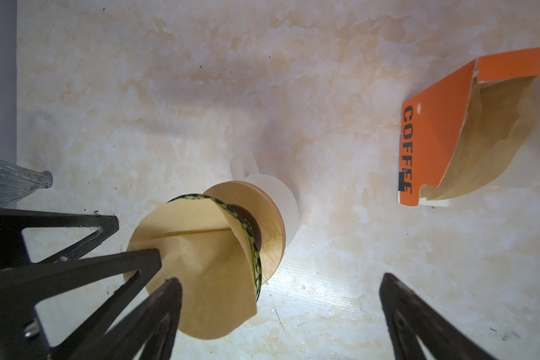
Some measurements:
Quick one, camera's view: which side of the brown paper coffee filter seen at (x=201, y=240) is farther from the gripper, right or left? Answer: left
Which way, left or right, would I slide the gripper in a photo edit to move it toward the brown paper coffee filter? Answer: left
